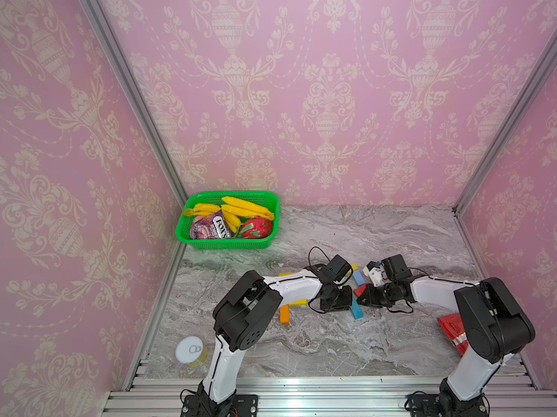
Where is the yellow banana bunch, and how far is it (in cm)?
(231, 209), 110.4 cm
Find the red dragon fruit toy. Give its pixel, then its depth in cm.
(251, 228), 105.3 cm
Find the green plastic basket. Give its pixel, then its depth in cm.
(208, 220), 107.2 cm
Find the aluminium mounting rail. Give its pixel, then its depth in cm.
(371, 416), 74.7 cm
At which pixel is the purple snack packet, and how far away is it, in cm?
(214, 226), 107.1 cm
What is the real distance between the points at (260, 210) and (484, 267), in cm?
90.8
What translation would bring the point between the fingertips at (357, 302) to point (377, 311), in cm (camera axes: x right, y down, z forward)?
6.3, 2.8, -1.5
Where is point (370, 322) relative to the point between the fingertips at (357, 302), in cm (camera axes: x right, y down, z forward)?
3.6, 5.7, -3.8
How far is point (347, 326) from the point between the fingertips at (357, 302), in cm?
9.2
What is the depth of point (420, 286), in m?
0.676
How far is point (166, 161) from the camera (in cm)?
104.4
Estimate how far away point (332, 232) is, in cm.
115.3
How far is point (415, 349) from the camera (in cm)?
86.1
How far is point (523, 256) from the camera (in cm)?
91.5
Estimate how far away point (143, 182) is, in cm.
94.0
